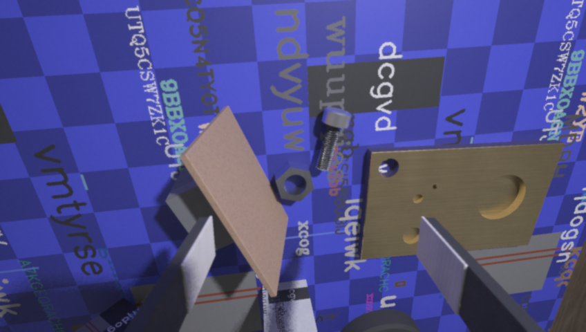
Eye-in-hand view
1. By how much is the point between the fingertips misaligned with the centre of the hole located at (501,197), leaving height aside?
Roughly 7.2 inches
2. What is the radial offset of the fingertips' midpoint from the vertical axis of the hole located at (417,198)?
Roughly 4.3 inches
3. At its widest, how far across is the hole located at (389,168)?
Roughly 0.6 inches
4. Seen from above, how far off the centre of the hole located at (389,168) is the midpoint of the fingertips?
Roughly 2.9 inches
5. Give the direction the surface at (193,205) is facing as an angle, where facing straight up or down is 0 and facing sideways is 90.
Roughly 0°
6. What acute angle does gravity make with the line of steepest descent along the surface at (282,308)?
Roughly 0°
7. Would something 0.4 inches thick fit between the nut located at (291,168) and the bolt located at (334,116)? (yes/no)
No
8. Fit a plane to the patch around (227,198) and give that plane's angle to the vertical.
Roughly 13°
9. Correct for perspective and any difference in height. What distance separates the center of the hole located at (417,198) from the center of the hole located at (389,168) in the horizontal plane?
Roughly 1.6 inches
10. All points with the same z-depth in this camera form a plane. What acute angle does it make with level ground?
Roughly 24°
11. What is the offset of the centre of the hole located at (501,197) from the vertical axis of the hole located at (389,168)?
Roughly 4.2 inches
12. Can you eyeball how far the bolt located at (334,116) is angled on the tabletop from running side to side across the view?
Roughly 77°
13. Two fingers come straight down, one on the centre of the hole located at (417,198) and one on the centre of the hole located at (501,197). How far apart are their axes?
Roughly 2.9 inches
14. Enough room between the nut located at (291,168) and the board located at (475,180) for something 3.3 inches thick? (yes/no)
No
